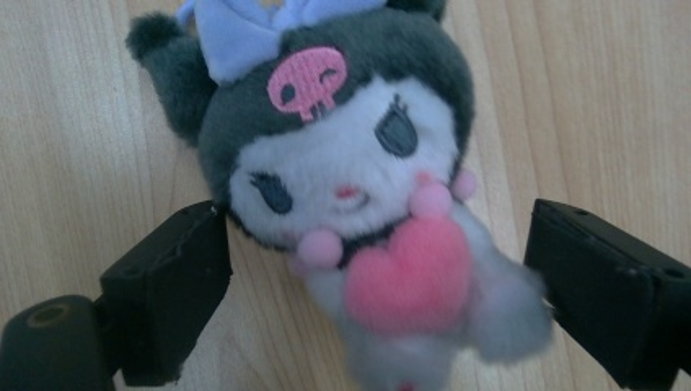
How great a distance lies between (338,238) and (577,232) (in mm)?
50

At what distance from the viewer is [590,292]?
2.73 inches

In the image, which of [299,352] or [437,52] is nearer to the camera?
[437,52]

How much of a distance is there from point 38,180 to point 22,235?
0.067ft

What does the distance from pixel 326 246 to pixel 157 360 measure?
37 millimetres

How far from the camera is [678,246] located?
13.3 cm

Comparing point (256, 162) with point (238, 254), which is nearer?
point (256, 162)

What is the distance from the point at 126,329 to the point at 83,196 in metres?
0.086

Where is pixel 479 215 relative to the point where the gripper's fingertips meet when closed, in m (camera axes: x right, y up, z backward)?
(0.041, -0.001, -0.017)

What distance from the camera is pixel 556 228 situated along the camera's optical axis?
3.09 inches

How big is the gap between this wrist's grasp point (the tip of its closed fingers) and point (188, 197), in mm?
66

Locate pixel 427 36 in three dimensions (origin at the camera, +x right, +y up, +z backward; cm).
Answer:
(1.6, 3.1, -7.0)

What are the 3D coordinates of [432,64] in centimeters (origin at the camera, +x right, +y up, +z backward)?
(1.7, 2.6, -7.0)

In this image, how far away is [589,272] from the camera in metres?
0.069

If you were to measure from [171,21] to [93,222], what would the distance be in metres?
0.074

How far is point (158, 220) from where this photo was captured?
125 mm

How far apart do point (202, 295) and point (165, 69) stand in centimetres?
6.9

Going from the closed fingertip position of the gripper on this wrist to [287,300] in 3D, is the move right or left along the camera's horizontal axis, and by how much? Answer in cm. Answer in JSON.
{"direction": "left", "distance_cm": 2.9}

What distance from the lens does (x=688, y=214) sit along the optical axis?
13.3cm

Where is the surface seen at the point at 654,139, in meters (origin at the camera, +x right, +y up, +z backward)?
(0.116, 0.021, -0.132)

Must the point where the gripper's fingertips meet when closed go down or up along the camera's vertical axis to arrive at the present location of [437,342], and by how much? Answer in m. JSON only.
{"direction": "down", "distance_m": 0.023}

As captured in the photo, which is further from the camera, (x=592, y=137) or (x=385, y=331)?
(x=592, y=137)

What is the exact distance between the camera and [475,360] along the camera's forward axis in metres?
0.130

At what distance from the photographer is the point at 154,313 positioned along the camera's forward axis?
0.062 metres

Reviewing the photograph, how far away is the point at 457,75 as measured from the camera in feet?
0.234
